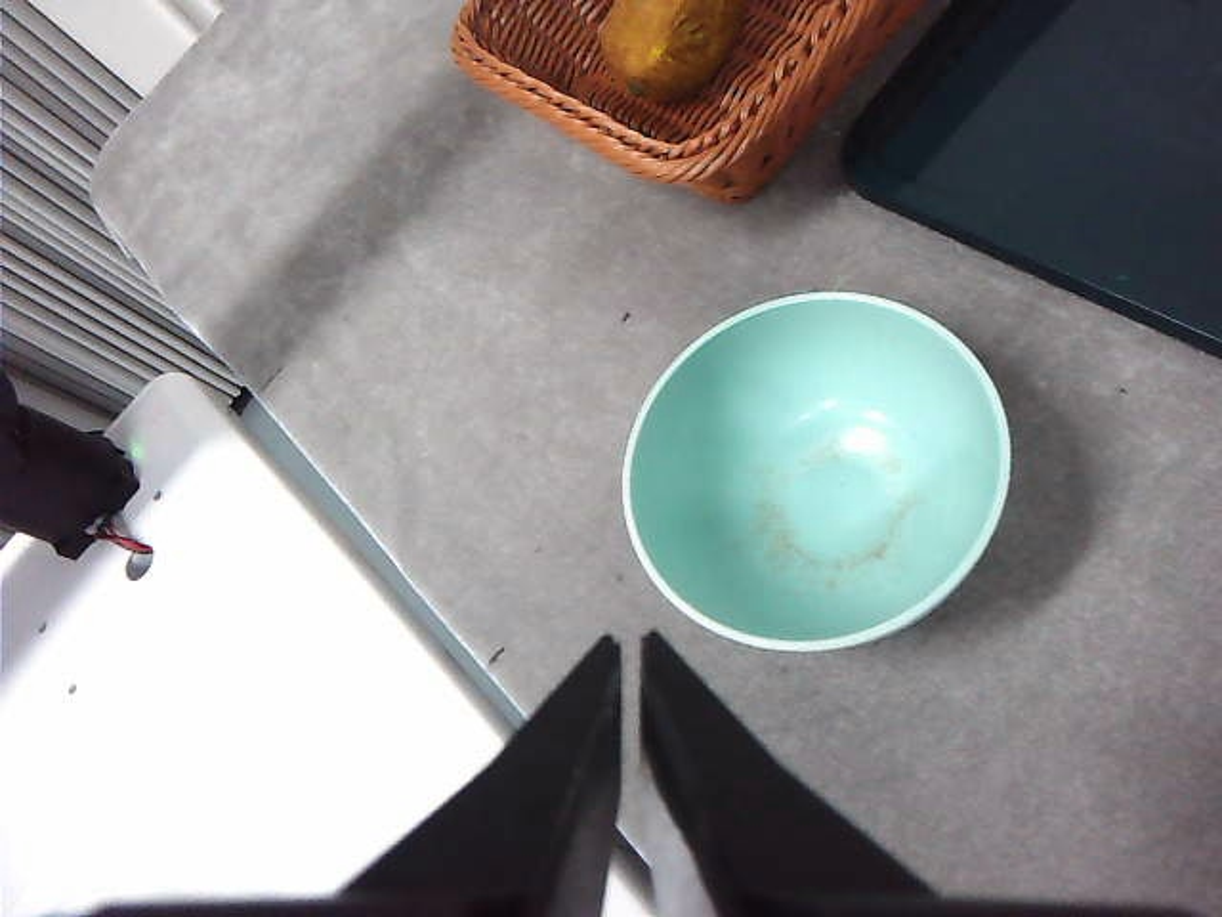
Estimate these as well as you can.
Input: If a scanner moves across this frame right to left, which of the golden fruit located at (667, 37) or the white ledge located at (249, 688) gets scanned earlier?
Output: the golden fruit
Input: To push the white ledge located at (249, 688) off the nearer of the photo's left and right edges, which side of it do I poke, right or left?
Output: right
Input: Facing the same way as the lens, would the bowl located at (816, 469) be off to your right or left?
Output: right
